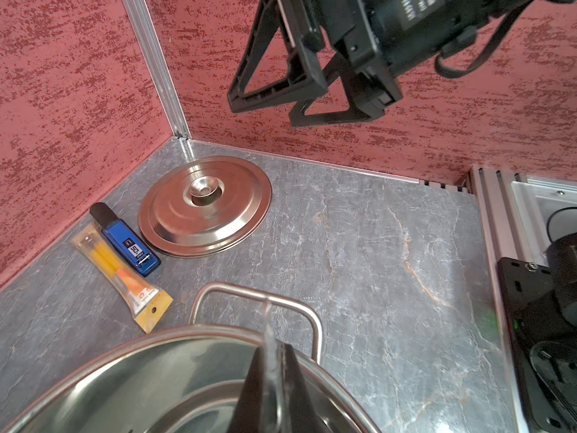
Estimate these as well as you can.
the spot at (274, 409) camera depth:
8 cm
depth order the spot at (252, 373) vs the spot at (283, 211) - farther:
the spot at (283, 211)
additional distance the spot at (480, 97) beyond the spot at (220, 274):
6 cm
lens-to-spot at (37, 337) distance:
33 cm
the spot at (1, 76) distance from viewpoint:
35 cm
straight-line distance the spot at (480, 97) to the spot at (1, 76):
77 cm
